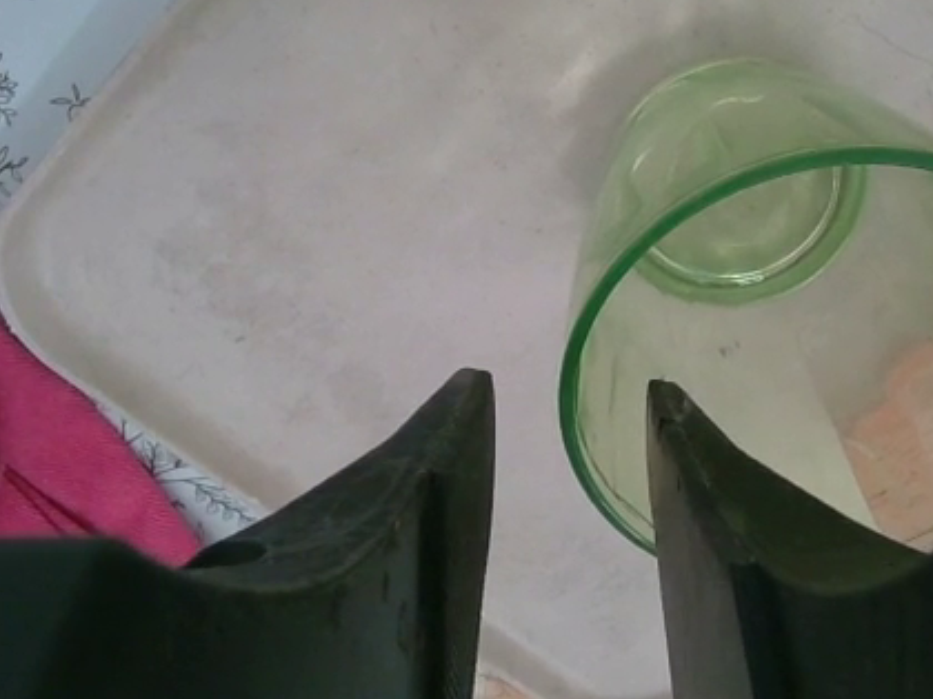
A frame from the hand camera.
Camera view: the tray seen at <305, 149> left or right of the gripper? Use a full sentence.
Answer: Measured against the claw, the tray seen at <305, 149> lies left.
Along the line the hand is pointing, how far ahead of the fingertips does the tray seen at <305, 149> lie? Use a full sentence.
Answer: The along-axis distance from the fingertips to the tray seen at <305, 149> works out to 0.078 m.
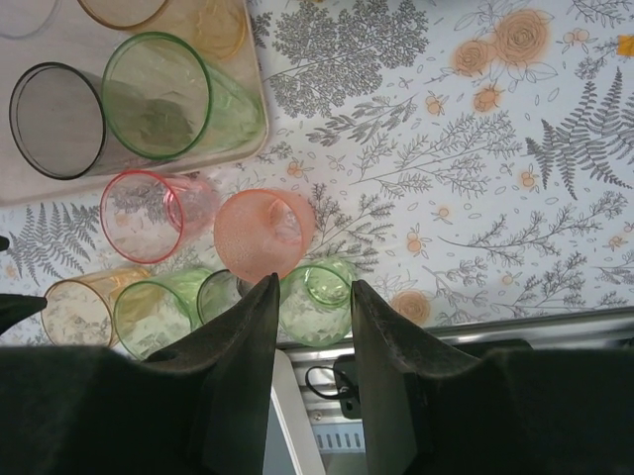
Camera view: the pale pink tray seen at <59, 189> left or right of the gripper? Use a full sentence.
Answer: Measured against the claw, the pale pink tray seen at <59, 189> lies left.
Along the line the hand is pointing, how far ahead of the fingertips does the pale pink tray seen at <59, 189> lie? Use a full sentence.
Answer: The along-axis distance from the fingertips to the pale pink tray seen at <59, 189> works out to 0.254 m.
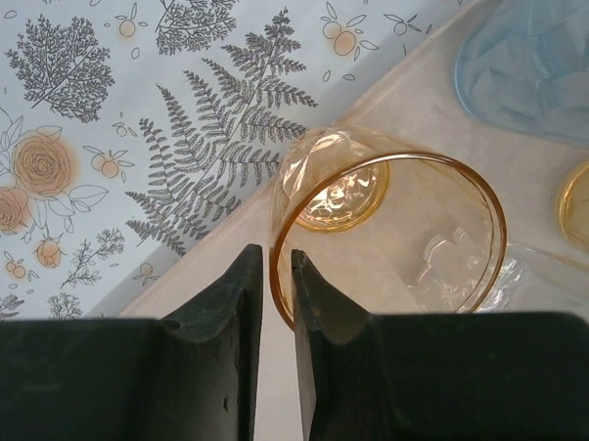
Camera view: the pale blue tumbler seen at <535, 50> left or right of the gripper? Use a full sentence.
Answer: Measured against the claw, the pale blue tumbler seen at <535, 50> lies right.
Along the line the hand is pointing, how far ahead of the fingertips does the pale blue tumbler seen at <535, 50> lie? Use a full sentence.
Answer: The along-axis distance from the fingertips to the pale blue tumbler seen at <535, 50> works out to 0.037 m.
